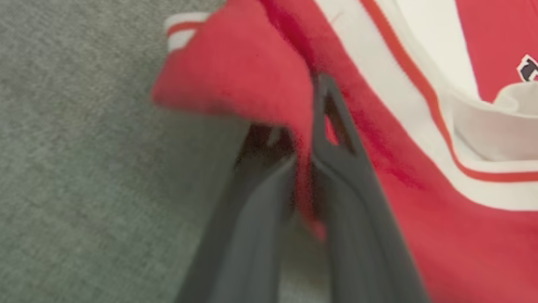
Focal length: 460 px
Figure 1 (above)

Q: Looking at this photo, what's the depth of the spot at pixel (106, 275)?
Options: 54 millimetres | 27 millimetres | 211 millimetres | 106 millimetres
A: 106 millimetres
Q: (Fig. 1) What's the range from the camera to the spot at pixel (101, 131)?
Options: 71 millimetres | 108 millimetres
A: 108 millimetres
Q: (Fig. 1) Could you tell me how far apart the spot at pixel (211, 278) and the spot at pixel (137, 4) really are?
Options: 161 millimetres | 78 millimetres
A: 78 millimetres
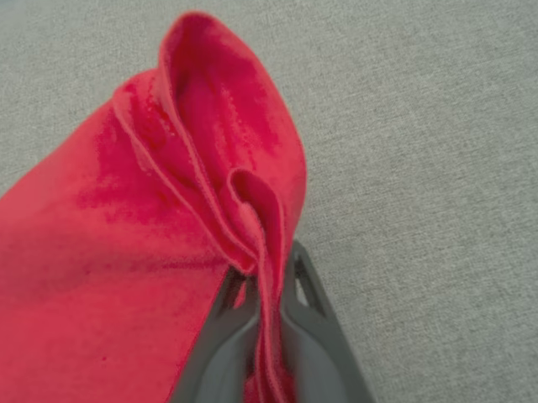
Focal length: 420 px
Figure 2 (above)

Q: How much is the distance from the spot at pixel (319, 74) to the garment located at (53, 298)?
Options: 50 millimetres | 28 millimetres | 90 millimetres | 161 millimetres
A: 161 millimetres
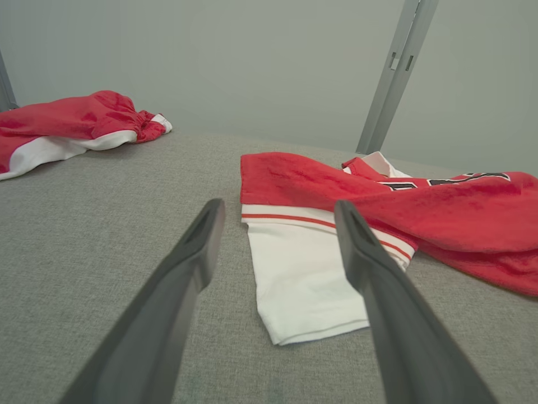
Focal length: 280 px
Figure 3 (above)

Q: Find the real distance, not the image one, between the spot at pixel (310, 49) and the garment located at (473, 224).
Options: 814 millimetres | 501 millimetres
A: 501 millimetres
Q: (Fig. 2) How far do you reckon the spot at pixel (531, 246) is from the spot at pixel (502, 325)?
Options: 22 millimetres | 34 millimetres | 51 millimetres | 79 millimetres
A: 34 millimetres
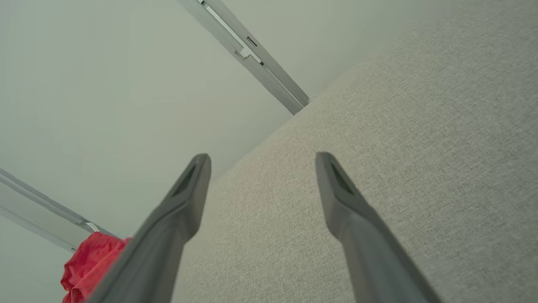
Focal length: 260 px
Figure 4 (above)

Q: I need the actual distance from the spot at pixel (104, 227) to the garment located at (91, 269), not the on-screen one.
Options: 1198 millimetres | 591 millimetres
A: 591 millimetres
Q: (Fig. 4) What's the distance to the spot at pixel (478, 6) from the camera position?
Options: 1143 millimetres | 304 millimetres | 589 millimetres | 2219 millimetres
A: 304 millimetres
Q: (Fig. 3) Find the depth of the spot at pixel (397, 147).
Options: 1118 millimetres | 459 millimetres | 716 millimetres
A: 716 millimetres
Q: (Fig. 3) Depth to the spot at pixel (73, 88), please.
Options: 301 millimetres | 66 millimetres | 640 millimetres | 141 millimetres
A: 640 millimetres
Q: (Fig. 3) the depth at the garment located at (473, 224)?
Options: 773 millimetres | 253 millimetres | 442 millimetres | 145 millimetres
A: 253 millimetres
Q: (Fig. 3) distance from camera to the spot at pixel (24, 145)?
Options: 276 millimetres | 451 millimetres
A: 276 millimetres
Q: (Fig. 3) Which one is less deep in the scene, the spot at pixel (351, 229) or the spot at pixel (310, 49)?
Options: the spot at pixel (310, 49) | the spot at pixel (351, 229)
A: the spot at pixel (351, 229)
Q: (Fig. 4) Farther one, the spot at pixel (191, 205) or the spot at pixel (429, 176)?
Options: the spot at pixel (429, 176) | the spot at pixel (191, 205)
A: the spot at pixel (429, 176)
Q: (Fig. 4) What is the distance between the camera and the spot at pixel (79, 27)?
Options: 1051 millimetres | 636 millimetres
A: 636 millimetres
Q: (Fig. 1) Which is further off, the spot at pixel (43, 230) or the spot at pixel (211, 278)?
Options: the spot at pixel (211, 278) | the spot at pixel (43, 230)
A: the spot at pixel (43, 230)
